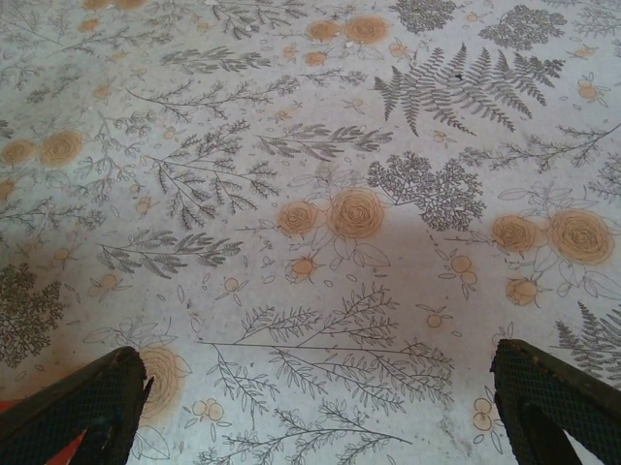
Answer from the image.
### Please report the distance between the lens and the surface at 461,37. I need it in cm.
33.3

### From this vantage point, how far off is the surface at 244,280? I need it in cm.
25.2

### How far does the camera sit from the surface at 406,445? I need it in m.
0.203

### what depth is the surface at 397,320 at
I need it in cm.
23.2

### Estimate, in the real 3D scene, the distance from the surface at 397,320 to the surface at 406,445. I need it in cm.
6.8

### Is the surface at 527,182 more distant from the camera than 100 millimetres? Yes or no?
Yes

